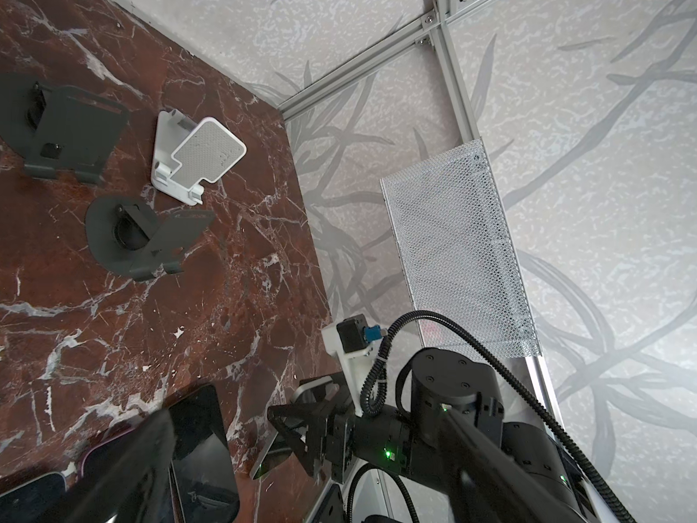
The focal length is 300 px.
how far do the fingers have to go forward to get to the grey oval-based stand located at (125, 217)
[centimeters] Roughly 23.6 cm ahead of the tips.
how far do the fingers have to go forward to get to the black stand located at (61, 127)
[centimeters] Roughly 20.0 cm ahead of the tips.
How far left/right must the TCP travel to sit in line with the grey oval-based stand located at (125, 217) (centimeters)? For the grey oval-based stand located at (125, 217): 18.4 cm to the left.
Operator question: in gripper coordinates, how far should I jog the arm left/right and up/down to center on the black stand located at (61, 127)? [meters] The alignment correction needed for the black stand located at (61, 127) in the gripper frame is 0.194 m to the left and 0.068 m up.
